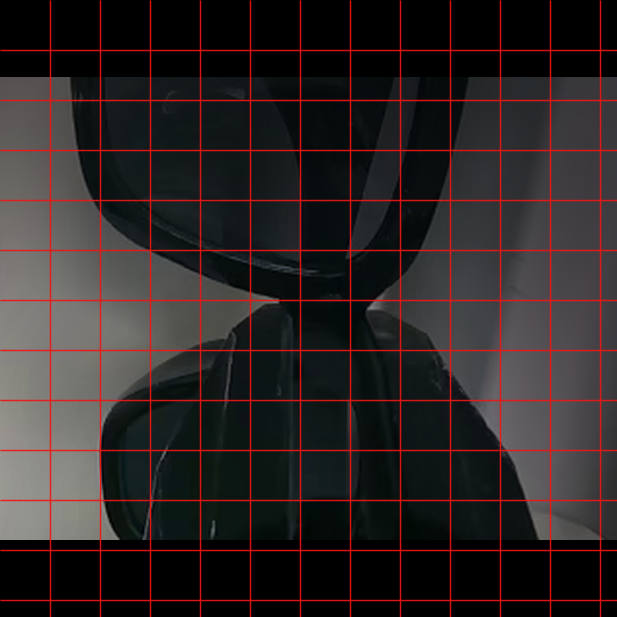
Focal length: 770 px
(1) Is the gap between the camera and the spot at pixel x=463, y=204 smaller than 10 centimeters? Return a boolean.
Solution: false
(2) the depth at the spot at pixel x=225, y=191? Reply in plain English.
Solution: Looking through the camera, the spot at pixel x=225, y=191 is about 11.3 centimeters away.
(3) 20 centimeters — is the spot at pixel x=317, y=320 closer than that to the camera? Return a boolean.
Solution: true
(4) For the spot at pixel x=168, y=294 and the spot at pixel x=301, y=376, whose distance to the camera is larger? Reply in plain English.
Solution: Ranking the spot at pixel x=168, y=294 and the spot at pixel x=301, y=376 by depth, the farther comes out as the spot at pixel x=168, y=294.
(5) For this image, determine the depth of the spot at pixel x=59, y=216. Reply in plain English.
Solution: The spot at pixel x=59, y=216 is at a depth of 17.1 centimeters.
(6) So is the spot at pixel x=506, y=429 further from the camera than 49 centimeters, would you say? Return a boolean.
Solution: false
